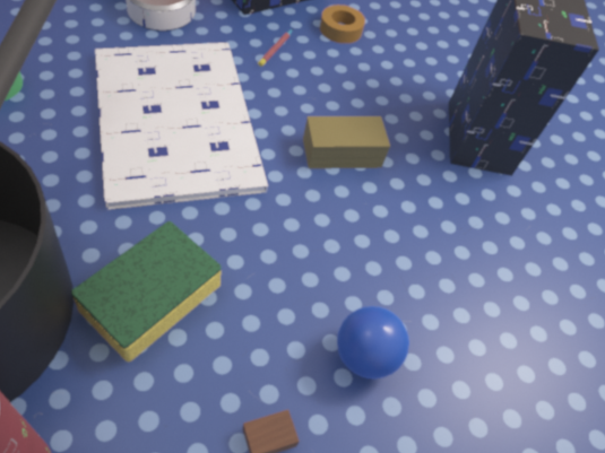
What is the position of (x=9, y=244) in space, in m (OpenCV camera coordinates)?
(-0.258, 0.016, 0.471)

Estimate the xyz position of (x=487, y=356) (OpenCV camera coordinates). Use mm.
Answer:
(159, 112, 483)

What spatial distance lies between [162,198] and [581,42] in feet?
1.305

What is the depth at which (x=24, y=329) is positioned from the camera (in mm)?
360

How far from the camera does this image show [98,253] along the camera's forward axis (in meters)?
0.484

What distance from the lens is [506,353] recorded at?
0.487 m

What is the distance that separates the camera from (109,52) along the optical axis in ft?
2.054

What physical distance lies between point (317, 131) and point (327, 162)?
1.32 inches

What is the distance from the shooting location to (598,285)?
545 millimetres

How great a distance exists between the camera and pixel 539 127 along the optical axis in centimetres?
55.7

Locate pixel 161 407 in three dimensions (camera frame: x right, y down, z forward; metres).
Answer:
(-0.108, 0.138, 0.415)

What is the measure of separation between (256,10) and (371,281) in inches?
16.49

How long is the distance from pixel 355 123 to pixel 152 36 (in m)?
0.287

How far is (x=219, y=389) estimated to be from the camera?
16.93 inches

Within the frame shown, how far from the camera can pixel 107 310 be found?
0.419 m

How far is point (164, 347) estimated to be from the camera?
0.443 m
